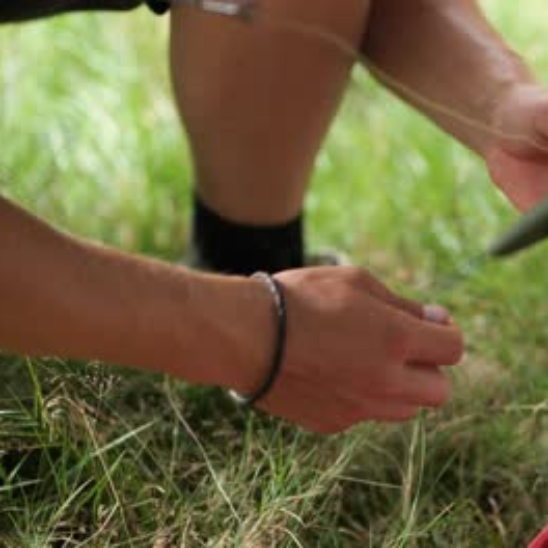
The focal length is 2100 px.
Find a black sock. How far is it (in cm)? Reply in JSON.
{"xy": [245, 243], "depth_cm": 136.3}
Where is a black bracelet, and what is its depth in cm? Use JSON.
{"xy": [277, 343], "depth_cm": 104.8}
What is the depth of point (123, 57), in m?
1.694
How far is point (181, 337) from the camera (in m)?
1.019
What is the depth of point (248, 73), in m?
1.278
